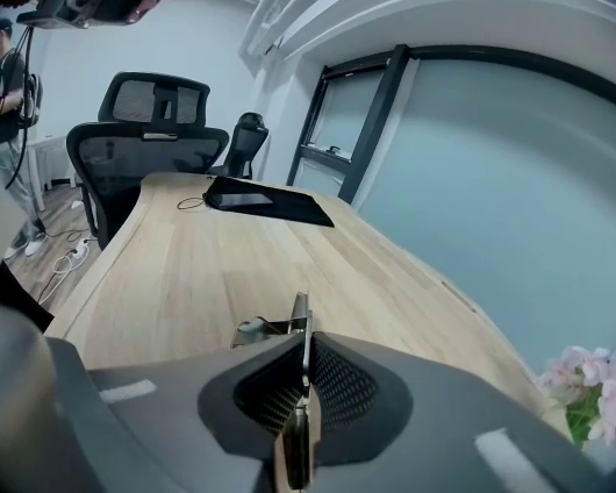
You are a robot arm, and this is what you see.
Is the spot at pixel 164,141 located more distant from the camera compared to the spot at pixel 277,87? Yes or no? -> No.
What's the distance to the spot at pixel 463,277 from the camera position? In cm, please. Just the number. -> 58.9
I want to know how far the spot at pixel 362,158 is from the camera. In cm, please. Just the number. -> 97.5
